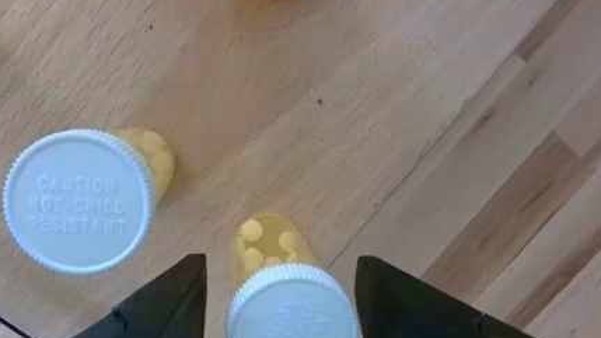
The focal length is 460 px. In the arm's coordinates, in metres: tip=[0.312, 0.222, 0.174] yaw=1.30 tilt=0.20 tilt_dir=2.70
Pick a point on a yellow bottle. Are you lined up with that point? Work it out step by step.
Yellow bottle: pixel (279, 310)
Going straight down, the gripper lands at: (290, 278)
Gap right in the image ≈ -0.006 m
Gap up in the image ≈ 0.003 m
Image right, in the arm's axes = (cos(yaw), sin(yaw)) = (cos(1.30), sin(1.30)) = (0.267, 0.964)
Image up, in the arm's axes = (-sin(yaw), cos(yaw)) = (-0.964, 0.267)
Move = gap right × image right + gap up × image up = -0.006 × (0.267, 0.964) + 0.003 × (-0.964, 0.267) = (-0.004, -0.005) m
Goal = tip + move = (0.312, 0.222) + (-0.004, -0.005) = (0.308, 0.217) m
Distance to move = √((-0.004)² + (-0.005)²) = 0.006 m
Lined up (within 0.02 m)? 0.006 < 0.02, so yes
